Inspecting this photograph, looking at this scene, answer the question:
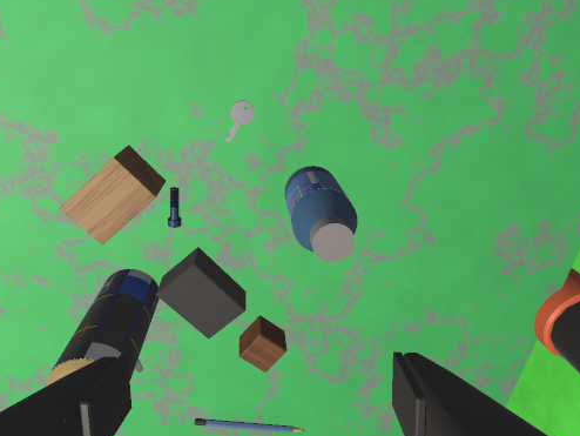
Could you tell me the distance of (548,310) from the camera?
45.7 cm

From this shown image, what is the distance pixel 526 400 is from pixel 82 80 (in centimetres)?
74.0

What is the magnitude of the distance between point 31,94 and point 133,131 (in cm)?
8.2

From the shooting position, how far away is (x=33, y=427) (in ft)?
0.29

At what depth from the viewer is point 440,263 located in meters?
0.43

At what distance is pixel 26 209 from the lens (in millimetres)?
373

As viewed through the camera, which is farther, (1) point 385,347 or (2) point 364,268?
(1) point 385,347

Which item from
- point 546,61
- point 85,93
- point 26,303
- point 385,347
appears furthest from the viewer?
point 385,347

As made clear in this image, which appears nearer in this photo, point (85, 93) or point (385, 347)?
point (85, 93)

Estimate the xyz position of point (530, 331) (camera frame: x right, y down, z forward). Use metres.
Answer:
(0.279, 0.132, 0.481)

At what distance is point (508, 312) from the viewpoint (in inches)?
18.40

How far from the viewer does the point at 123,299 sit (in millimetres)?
354

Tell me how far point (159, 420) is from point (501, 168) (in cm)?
46.0

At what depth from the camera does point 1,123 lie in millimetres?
344

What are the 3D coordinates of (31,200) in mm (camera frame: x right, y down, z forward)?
(-230, -16, 370)

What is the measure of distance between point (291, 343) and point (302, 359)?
0.082ft

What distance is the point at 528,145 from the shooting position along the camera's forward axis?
0.39 metres
